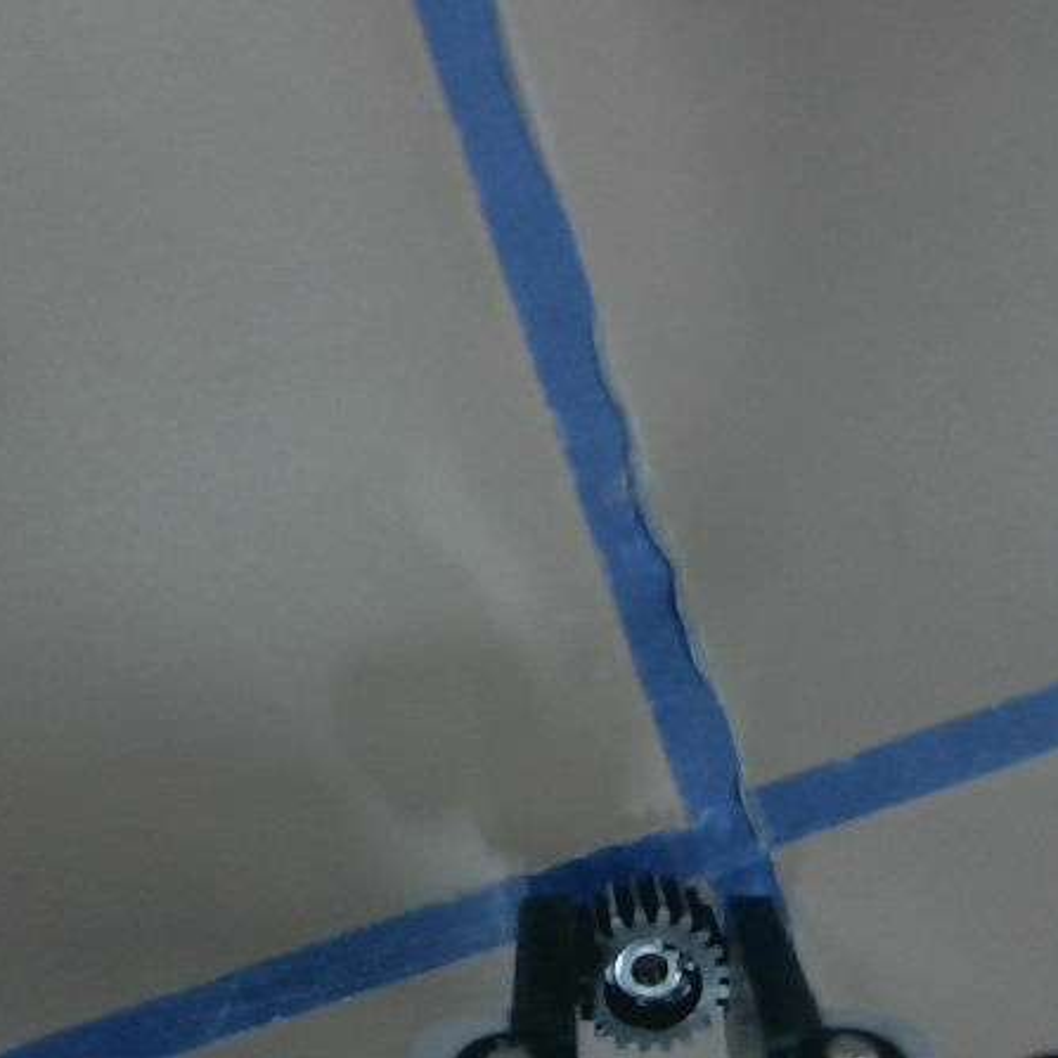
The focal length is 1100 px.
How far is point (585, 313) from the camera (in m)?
0.142
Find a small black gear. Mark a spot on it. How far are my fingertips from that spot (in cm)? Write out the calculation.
Where the fingertips would meet: at (647, 966), depth ≈ 16.0 cm
Small black gear: at (659, 988), depth ≈ 15.3 cm
Ahead = object depth - fingertip depth = 15.3 - 16.0 = -0.7 cm
Right of the fingertips ≈ 0.1 cm
Down from the fingertips ≈ 0.1 cm
Distance = sqrt(ahead^2 + right^2 + down^2) = sqrt((-0.7)^2 + 0.1^2 + 0.1^2) = 0.7 cm
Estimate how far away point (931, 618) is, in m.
0.154
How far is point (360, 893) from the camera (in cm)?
15.8
